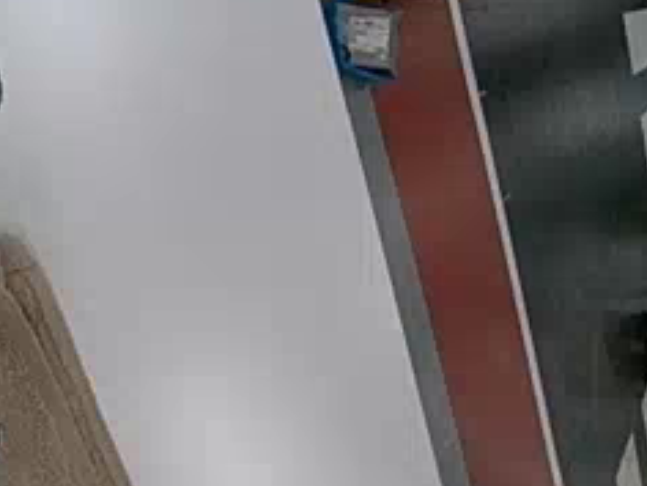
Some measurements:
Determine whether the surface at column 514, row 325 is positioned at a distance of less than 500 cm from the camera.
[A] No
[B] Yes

B

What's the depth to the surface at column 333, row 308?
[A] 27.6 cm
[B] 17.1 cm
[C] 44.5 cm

C

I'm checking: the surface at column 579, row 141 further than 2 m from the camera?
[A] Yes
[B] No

A

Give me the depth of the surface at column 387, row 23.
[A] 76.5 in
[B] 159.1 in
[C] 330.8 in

A

